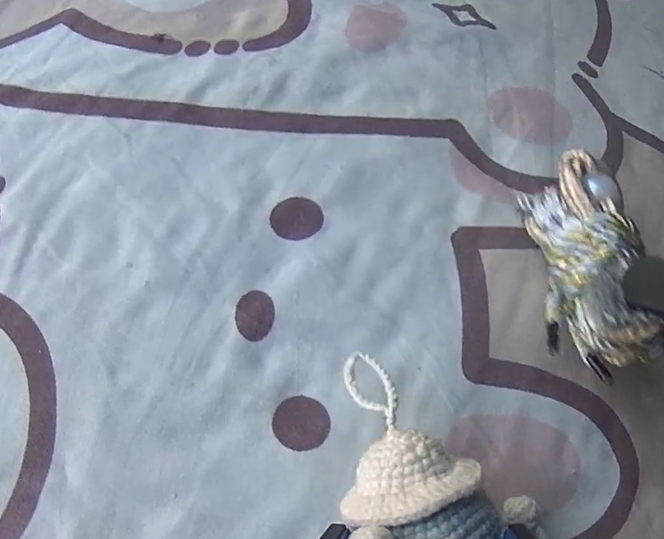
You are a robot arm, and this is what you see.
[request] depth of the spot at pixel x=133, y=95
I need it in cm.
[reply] 23.7cm
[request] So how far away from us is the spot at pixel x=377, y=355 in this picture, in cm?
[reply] 20.6cm
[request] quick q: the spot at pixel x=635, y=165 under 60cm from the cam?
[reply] yes
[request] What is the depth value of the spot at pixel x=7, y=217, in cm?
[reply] 20.9cm
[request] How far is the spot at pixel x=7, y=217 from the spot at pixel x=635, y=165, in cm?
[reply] 31.4cm
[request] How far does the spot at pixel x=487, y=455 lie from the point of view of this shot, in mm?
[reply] 197mm
